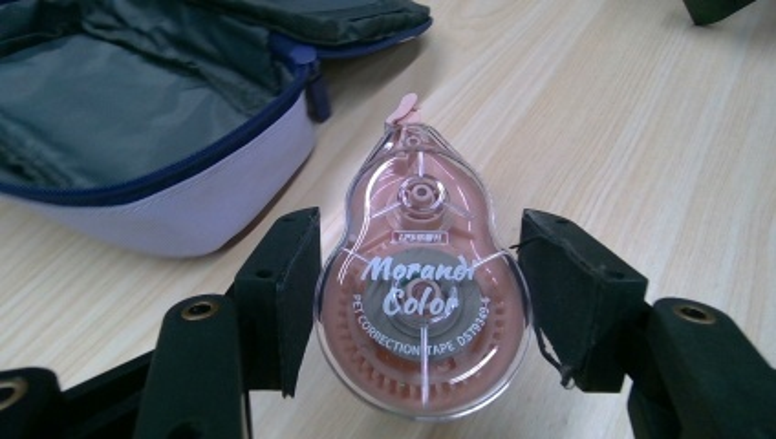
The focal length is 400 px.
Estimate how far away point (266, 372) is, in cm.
7.1
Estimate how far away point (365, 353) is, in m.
0.079
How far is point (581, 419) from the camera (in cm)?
12.8
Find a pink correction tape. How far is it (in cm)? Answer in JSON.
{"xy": [421, 304], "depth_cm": 7.6}
